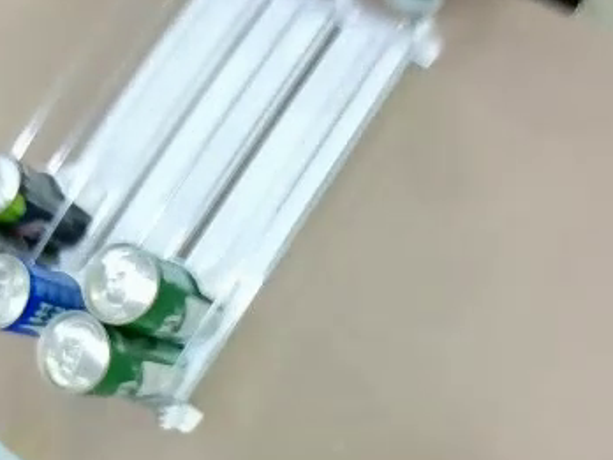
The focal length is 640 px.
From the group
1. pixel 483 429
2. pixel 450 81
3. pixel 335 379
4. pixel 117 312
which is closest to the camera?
pixel 117 312

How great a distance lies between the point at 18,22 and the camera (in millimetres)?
645

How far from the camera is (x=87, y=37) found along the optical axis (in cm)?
61.3

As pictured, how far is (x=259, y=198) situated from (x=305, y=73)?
0.389 ft

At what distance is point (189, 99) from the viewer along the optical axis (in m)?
0.56

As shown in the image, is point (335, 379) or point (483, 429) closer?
point (483, 429)

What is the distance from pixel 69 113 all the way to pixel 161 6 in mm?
141

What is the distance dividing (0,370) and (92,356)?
23.1cm

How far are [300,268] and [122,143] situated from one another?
0.20 metres

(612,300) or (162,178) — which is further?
(162,178)

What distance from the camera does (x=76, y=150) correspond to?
57.3 cm

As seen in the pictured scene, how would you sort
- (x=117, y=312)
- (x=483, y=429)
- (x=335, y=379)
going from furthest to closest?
1. (x=335, y=379)
2. (x=483, y=429)
3. (x=117, y=312)

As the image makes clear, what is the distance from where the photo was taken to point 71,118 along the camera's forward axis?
23.09 inches

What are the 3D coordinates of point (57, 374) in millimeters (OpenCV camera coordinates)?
(-151, 87, 361)

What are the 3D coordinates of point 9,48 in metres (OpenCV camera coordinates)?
(-0.318, -0.208, 0.636)

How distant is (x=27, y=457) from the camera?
49.9 centimetres

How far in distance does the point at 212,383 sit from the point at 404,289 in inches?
6.52

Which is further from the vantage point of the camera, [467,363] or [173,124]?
[173,124]

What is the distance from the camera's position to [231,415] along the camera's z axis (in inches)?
18.83

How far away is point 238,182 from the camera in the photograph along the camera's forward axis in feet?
1.72

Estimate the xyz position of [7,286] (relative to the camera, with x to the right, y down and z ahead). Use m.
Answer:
(-0.194, 0.034, 0.385)

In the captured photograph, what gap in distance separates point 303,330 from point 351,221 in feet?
0.30

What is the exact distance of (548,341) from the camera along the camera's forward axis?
0.45 metres
